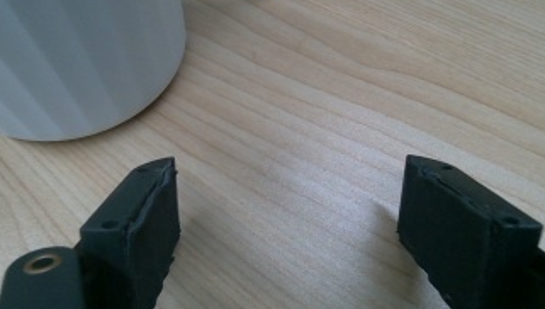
[request] Next: point x=90, y=140 or point x=306, y=284, which is closer to the camera?
[reply] Point x=306, y=284.
[request] Measured from the camera, is the mug wall at pixel x=43, y=38 farther than point x=262, y=126?
[reply] No.
[request] farther from camera: point x=360, y=77 or point x=117, y=206?
[reply] Point x=360, y=77.
[request] Determine whether point x=233, y=277 is located at a distance greater than 6.4 cm from the camera.
[reply] Yes.
[request] Does the gap between the lens and point x=165, y=297 exceed 4.7 cm?
[reply] Yes.
[request] What is the Euclidean distance between point x=117, y=206 and the mug wall at pixel x=43, y=38?
[reply] 4.7 cm.
